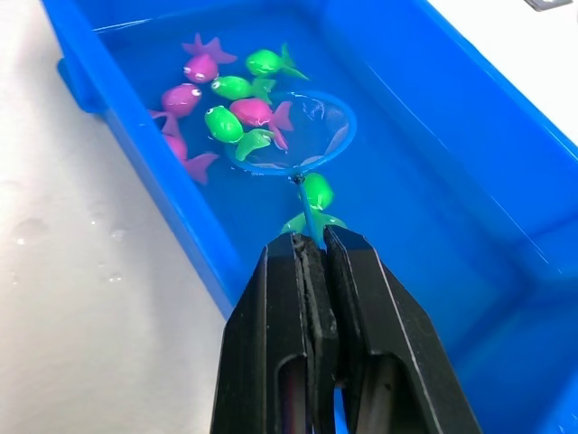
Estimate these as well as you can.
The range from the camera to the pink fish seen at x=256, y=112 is 7.8 inches.
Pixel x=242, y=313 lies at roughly 2.5 inches from the camera.
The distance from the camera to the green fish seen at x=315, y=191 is 7.3 inches.
